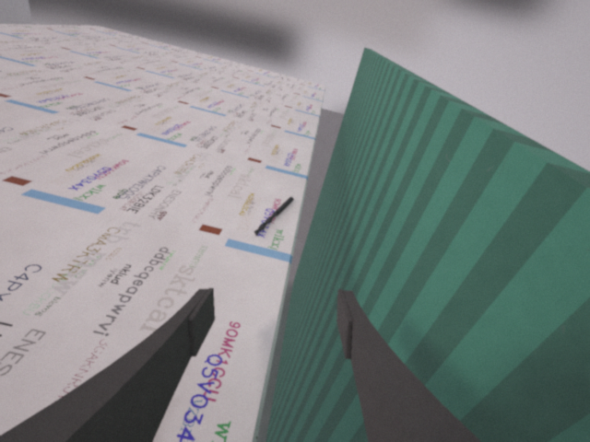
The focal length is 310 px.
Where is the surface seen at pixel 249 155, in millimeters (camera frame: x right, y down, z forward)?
(-56, -81, 381)

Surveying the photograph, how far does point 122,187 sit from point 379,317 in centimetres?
23.9

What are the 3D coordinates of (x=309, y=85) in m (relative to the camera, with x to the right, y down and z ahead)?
(0.042, -0.396, 0.905)

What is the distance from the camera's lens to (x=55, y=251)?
0.625 ft

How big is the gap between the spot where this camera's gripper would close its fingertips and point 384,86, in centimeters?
42.6

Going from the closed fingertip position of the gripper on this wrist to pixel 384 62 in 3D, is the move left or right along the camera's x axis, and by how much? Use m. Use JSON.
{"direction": "right", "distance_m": 0.157}

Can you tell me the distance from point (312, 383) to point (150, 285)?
13.42 inches

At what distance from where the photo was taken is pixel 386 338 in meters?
0.225

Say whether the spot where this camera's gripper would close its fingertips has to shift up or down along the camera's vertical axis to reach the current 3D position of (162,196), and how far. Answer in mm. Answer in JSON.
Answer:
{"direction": "up", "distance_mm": 59}

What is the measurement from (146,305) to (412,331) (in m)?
0.157

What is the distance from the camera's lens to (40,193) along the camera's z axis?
233mm

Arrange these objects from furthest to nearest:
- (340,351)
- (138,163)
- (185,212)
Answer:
(340,351) > (138,163) > (185,212)

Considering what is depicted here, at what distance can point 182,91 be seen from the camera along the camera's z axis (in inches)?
21.69

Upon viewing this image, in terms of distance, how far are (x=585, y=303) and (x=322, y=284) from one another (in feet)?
1.627

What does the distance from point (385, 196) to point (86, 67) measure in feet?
1.843

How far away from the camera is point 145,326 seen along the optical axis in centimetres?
16.3

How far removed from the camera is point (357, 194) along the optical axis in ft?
1.523

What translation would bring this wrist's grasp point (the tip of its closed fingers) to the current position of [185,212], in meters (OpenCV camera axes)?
(-0.080, -0.045, 0.112)

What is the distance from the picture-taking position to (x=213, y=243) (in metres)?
0.230

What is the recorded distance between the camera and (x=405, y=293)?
21.3cm

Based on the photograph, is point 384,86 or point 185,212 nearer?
point 185,212

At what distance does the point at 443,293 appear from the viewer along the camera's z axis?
0.544ft

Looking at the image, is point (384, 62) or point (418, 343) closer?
point (418, 343)

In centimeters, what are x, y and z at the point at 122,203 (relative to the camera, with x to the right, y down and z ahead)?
(-13.6, -1.3, 24.5)

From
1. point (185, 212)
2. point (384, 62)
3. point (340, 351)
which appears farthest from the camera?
point (384, 62)

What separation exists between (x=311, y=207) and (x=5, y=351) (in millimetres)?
1892

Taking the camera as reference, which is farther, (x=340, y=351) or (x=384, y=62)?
(x=384, y=62)
